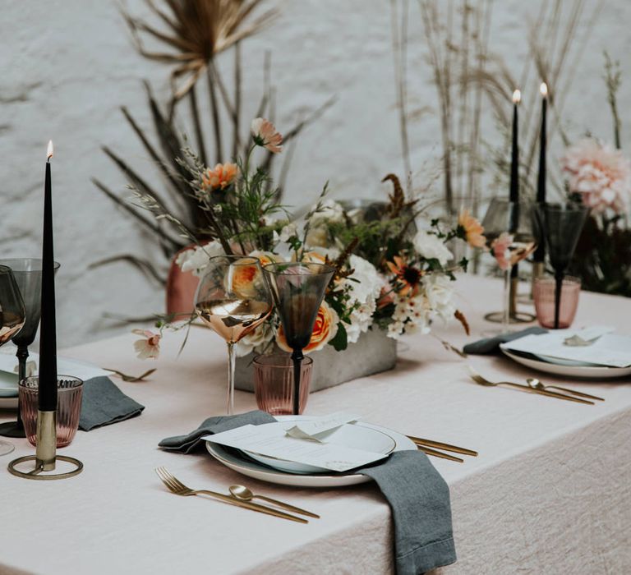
Could you tell me how long the black taper candle at pixel 48,309 is in the real world (meters)? Use a full sentence. -> The estimated length of the black taper candle at pixel 48,309 is 0.33 m.
Let me know the length of the white dinner plate at pixel 298,478. Answer in meters. Use a full sentence. -> The estimate for the length of the white dinner plate at pixel 298,478 is 0.24 m.
